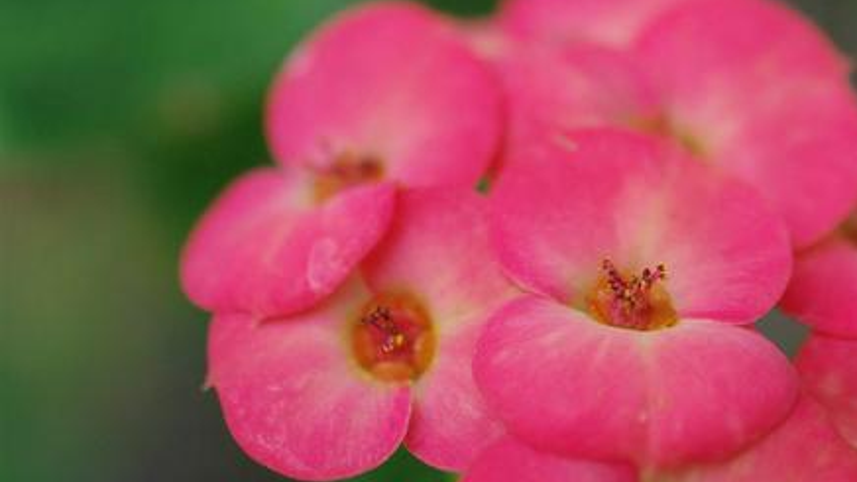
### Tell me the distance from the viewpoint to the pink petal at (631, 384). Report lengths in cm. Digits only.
17.9

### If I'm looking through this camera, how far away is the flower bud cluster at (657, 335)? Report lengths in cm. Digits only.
18.2

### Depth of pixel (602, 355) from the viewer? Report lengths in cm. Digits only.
17.9

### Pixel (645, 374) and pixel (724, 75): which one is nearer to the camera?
pixel (645, 374)

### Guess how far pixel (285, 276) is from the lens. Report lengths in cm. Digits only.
19.0

